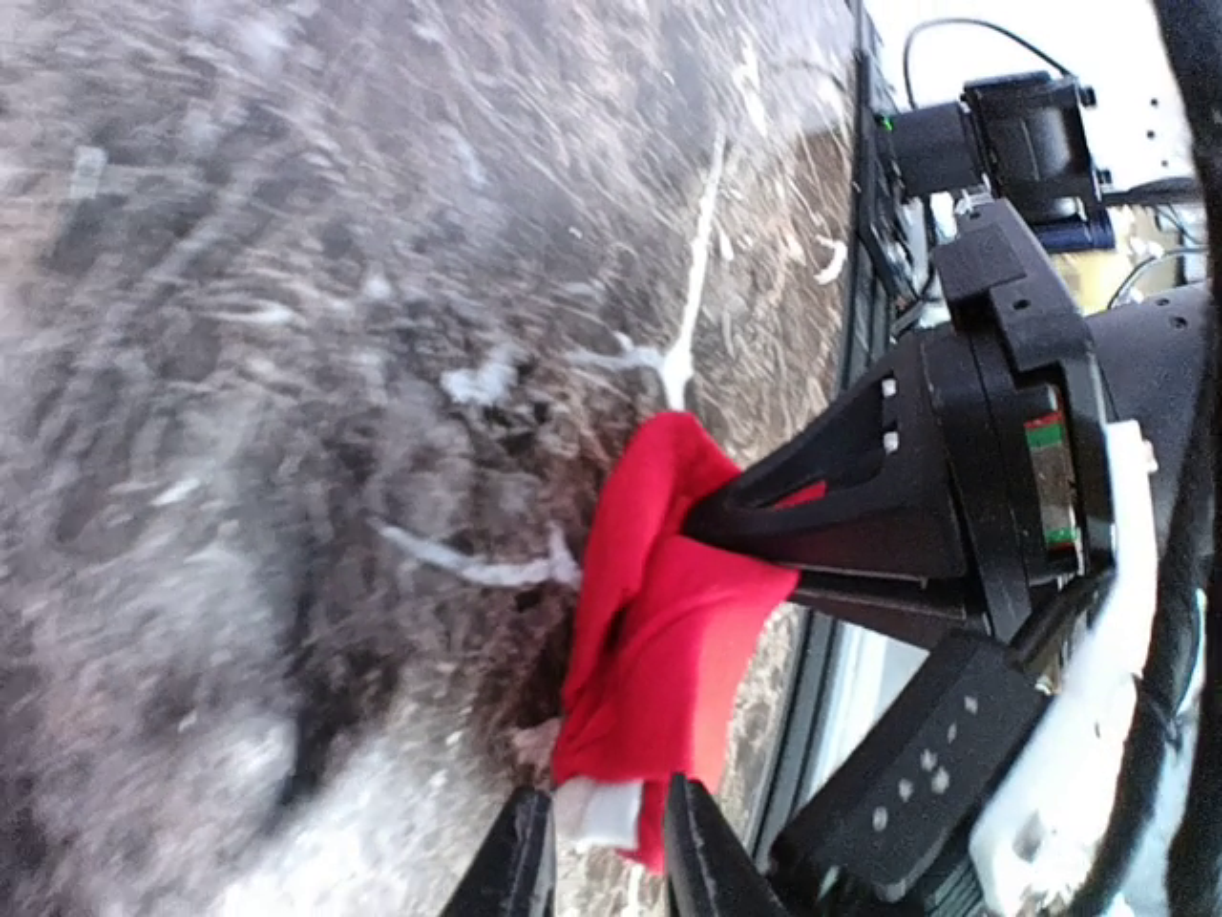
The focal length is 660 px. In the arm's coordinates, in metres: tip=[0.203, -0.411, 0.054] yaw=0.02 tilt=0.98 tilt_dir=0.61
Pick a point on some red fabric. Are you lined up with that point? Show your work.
Red fabric: at (673, 610)
Going straight down, the gripper lands at: (610, 808)
Error right in the picture ≈ 0.036 m
Error up in the picture ≈ 0.026 m
Picture right, in the arm's axes = (cos(yaw), sin(yaw)) = (cos(0.02), sin(0.02)) = (1.000, 0.020)
Picture up, in the arm's axes = (-sin(yaw), cos(yaw)) = (-0.020, 1.000)
Move = error right × picture right + error up × picture up = 0.036 × (1.000, 0.020) + 0.026 × (-0.020, 1.000) = (0.035, 0.027) m
New position = tip + move = (0.203, -0.411) + (0.035, 0.027) = (0.238, -0.384) m
Length of the move = √(0.035² + 0.027²) = 0.044 m
Lined up (within 0.02 m)? 0.044 ≥ 0.02, so no
